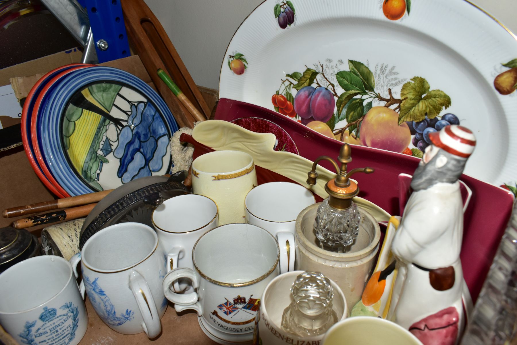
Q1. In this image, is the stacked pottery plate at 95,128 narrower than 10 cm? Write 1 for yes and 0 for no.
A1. 0

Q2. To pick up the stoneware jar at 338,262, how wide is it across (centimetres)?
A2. 7.7 cm

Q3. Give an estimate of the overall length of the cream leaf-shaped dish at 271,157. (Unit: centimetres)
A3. 26.1 cm

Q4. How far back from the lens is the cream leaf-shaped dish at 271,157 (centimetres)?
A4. 53.3 cm

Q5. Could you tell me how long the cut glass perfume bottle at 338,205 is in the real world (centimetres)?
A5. 10.2 cm

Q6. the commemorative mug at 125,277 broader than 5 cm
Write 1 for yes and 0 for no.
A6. 1

